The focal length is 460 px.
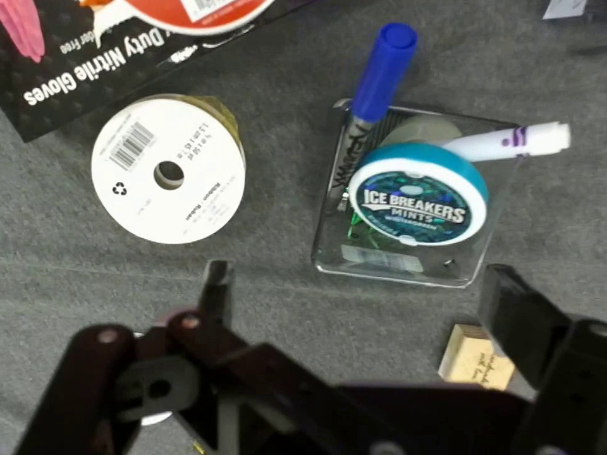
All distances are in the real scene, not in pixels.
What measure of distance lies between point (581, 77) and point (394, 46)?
0.675ft

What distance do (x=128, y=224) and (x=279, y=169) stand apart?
11.3cm

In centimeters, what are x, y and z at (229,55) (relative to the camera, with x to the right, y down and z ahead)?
(-4.8, -11.1, 29.7)

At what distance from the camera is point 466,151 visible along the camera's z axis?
24.3 centimetres

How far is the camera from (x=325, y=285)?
372 millimetres

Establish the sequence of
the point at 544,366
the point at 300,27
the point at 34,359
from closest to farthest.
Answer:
1. the point at 544,366
2. the point at 300,27
3. the point at 34,359

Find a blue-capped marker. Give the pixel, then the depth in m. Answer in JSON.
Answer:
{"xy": [384, 72], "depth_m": 0.194}

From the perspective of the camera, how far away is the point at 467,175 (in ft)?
0.755

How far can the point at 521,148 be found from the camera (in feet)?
0.768

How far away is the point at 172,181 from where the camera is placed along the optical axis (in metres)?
0.323

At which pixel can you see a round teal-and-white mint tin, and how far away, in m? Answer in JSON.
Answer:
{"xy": [418, 201], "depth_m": 0.250}

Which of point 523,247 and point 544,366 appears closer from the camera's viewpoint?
point 544,366

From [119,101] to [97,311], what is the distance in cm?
16.8

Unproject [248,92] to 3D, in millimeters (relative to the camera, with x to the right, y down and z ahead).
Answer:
(-37, -90, 308)

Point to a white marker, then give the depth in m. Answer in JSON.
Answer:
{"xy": [509, 141], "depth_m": 0.235}

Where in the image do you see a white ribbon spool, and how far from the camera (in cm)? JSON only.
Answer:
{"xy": [169, 201], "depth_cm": 31.2}

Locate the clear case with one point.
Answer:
(382, 260)

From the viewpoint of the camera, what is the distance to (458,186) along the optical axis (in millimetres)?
232

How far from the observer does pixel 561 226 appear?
1.210ft

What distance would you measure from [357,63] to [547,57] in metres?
0.126

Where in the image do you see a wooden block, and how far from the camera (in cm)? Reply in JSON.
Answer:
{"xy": [478, 359], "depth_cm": 38.9}

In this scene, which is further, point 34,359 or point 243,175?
point 34,359

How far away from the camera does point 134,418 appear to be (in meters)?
0.108
